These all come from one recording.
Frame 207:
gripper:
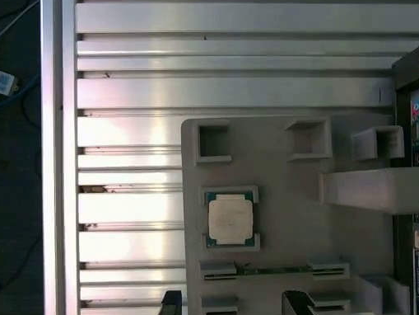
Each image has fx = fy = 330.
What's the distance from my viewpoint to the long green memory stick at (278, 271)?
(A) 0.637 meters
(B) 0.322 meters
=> (B)
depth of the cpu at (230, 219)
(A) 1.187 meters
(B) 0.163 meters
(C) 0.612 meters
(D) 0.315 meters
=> (D)
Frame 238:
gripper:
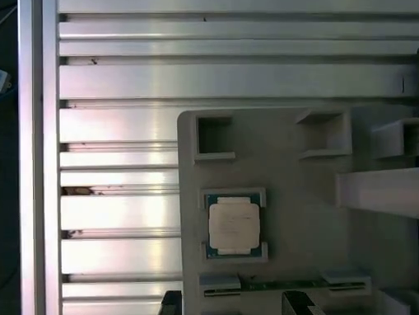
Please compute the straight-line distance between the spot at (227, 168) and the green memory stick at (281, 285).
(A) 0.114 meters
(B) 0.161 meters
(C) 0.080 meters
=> (A)
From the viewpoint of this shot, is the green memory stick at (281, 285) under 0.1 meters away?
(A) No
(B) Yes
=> (A)
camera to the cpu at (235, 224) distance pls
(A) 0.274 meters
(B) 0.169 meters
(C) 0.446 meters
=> (A)
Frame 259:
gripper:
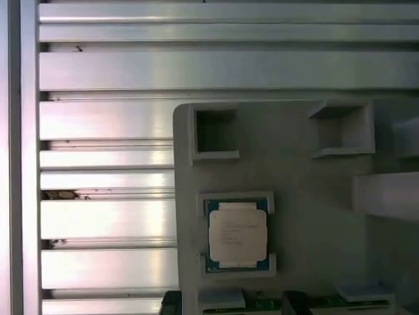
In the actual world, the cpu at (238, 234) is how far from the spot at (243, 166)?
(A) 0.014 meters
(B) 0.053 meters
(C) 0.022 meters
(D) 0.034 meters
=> (B)
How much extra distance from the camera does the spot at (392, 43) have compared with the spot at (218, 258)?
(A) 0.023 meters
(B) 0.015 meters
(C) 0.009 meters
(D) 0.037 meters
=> (D)
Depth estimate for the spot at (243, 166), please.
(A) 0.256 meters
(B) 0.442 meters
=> (A)
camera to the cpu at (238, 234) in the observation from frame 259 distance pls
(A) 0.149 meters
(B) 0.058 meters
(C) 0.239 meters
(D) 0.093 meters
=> (C)
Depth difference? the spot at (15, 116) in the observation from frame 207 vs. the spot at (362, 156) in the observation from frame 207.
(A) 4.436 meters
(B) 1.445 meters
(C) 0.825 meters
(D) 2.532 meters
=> (C)
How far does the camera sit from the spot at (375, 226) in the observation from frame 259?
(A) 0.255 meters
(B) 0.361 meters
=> (A)
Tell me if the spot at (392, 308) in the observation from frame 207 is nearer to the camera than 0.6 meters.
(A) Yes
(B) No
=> (A)
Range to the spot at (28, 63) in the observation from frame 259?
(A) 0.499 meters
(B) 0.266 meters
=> (B)
